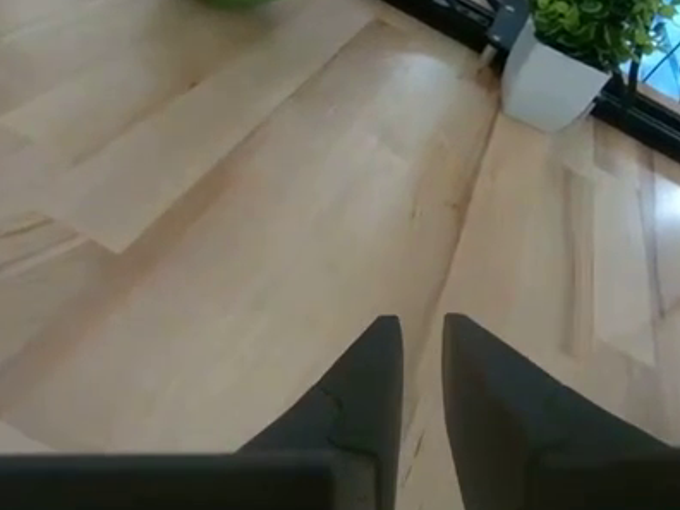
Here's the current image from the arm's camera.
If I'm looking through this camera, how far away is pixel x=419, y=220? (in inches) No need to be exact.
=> 13
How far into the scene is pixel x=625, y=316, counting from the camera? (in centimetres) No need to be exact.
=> 33
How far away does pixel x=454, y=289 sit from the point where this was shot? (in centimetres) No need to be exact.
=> 30
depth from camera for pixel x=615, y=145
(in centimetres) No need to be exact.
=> 50
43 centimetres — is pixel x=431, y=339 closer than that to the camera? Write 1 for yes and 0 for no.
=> 1
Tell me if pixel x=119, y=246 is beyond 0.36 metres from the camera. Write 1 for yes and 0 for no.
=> 0
